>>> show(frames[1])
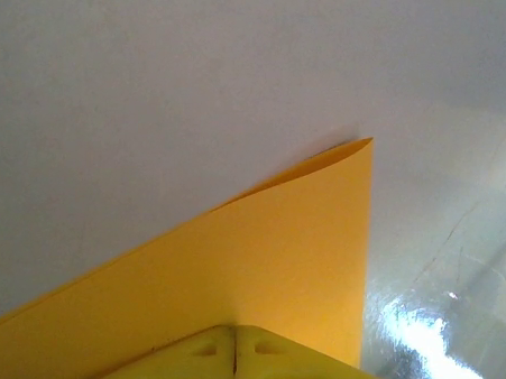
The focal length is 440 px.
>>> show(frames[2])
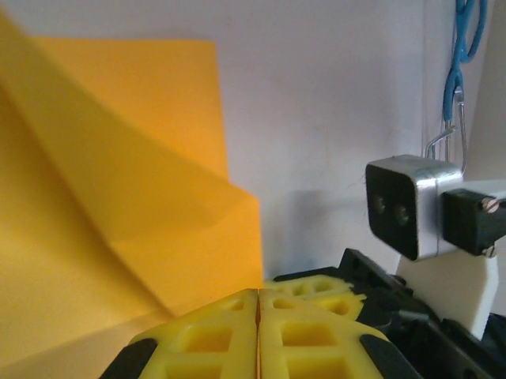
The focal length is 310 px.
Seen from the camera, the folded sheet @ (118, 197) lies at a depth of ninety-two millimetres.
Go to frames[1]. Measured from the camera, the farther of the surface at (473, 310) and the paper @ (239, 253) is the surface at (473, 310).
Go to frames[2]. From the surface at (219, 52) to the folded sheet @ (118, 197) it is seventy millimetres.
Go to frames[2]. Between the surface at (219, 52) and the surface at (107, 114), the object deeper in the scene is the surface at (219, 52).
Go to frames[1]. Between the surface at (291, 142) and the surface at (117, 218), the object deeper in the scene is the surface at (291, 142).
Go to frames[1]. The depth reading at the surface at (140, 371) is seventy-one millimetres.
